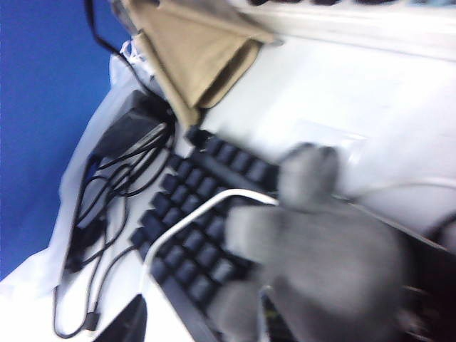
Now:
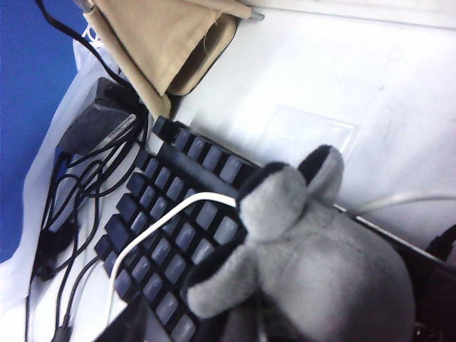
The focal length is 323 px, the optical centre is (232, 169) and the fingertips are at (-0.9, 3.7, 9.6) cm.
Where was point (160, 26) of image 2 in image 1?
[195, 48]
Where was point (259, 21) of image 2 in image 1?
[279, 46]
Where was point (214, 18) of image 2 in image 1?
[241, 43]
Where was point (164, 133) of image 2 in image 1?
[195, 140]
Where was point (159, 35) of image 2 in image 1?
[194, 56]
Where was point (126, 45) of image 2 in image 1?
[164, 64]
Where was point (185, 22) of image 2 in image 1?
[216, 45]
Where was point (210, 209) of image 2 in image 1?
[238, 203]
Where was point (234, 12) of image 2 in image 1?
[258, 38]
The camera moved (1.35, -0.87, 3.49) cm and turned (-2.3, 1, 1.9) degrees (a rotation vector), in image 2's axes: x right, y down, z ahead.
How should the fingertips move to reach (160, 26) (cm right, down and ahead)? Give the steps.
In image 1: (195, 48)
Lens distortion: small
Without the rotation = (195, 48) rotated by (2.3, -1, -1.9) degrees = (184, 34)
Disparity in x = 184 − 160 = 24 px
Pixels from centre = 184 − 232 = -48 px
Depth = (focal length × move right − pixels from centre × move ahead) / disparity = (323 × 1.35 − (-48) × 3.49) / 24 = (436.05 − (-167.52)) / 24 = 603.57 / 24 = 25.1 cm
Right of the camera = (x − centre x) × depth / focal length = (160 − 232) × 25.1 / 323 = -5.6 cm
Down from the camera = (y − centre y) × depth / focal length = (26 − 169) × 25.1 / 323 = -11.1 cm
Offset = (right, down, depth) − fingertips = (-5.6, -11.1, 25.1) − (-0.9, 3.7, 9.6) = (-4.7, -14.8, 15.5) cm
Would the fingertips close on that exact spot? no
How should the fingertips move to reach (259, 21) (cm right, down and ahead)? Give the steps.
In image 1: (279, 46)
Lens distortion: small
Without the rotation = (279, 46) rotated by (2.3, -1, -1.9) degrees = (270, 30)
Disparity in x = 270 − 259 = 11 px
Pixels from centre = 270 − 232 = 38 px
Depth = (focal length × move right − pixels from centre × move ahead) / disparity = (323 × 1.35 − 38 × 3.49) / 11 = (436.05 − 132.62) / 11 = 303.43 / 11 = 27.6 cm
Right of the camera = (x − centre x) × depth / focal length = (259 − 232) × 27.6 / 323 = 2.3 cm
Down from the camera = (y − centre y) × depth / focal length = (21 − 169) × 27.6 / 323 = -12.6 cm
Offset = (right, down, depth) − fingertips = (2.3, -12.6, 27.6) − (-0.9, 3.7, 9.6) = (3.2, -16.3, 18.0) cm
Would the fingertips close on that exact spot? no
